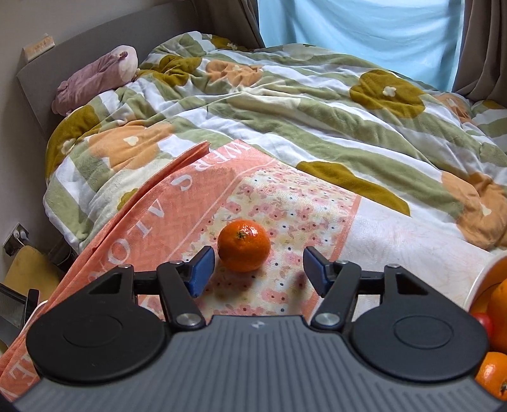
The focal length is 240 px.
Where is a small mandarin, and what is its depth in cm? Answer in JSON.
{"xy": [244, 245], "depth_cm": 15.1}
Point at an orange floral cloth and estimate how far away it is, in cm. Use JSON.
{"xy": [285, 205], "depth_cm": 20.4}
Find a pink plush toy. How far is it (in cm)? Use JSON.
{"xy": [95, 76], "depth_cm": 68.2}
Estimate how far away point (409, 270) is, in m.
0.15
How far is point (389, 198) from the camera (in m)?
0.41
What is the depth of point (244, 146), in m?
0.30
